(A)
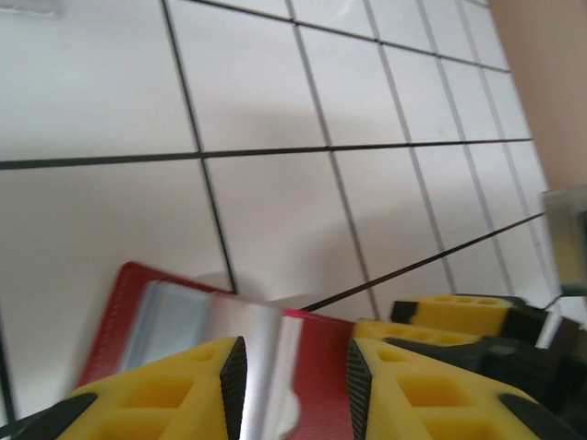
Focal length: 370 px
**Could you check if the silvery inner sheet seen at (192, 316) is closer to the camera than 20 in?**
yes

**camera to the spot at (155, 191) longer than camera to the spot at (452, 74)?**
no

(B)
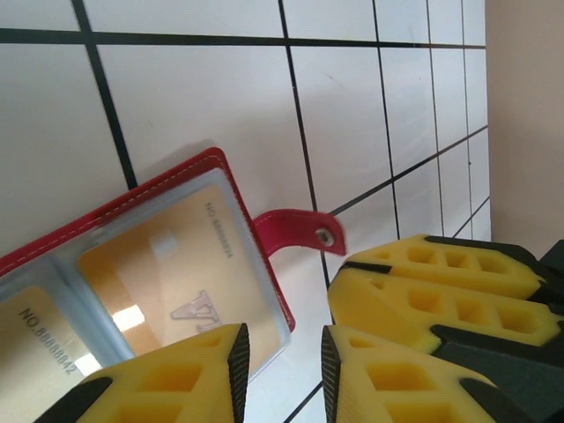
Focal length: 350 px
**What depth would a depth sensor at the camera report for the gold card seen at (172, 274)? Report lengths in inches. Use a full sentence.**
The distance between the lens and the gold card seen at (172, 274) is 5.0 in.

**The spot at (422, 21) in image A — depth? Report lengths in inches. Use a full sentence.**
The photo places the spot at (422, 21) in image A at a depth of 15.4 in.

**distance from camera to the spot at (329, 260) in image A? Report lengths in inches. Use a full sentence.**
The distance from the camera to the spot at (329, 260) in image A is 9.4 in.

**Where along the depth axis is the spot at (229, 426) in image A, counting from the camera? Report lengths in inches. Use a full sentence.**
The depth of the spot at (229, 426) in image A is 3.1 in.

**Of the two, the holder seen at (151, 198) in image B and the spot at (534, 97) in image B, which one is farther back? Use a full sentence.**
Comparing how far the holder seen at (151, 198) in image B and the spot at (534, 97) in image B are from the camera, the farther is the spot at (534, 97) in image B.

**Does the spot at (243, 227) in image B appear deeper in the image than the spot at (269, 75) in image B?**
no

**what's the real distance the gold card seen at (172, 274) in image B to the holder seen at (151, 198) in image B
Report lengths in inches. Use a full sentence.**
In the real scene, the gold card seen at (172, 274) in image B and the holder seen at (151, 198) in image B are separated by 1.1 in, point to point.

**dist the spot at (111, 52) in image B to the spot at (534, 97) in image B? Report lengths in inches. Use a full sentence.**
The straight-line distance between the spot at (111, 52) in image B and the spot at (534, 97) in image B is 21.4 in.

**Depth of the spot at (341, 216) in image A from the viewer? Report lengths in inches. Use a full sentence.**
The distance between the lens and the spot at (341, 216) in image A is 10.0 in.

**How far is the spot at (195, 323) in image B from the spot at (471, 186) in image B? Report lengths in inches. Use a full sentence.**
A straight line from the spot at (195, 323) in image B to the spot at (471, 186) in image B would be 16.1 in long.

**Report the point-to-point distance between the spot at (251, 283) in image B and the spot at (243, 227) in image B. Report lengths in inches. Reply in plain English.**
Straight-line distance, the spot at (251, 283) in image B to the spot at (243, 227) in image B: 1.0 in.

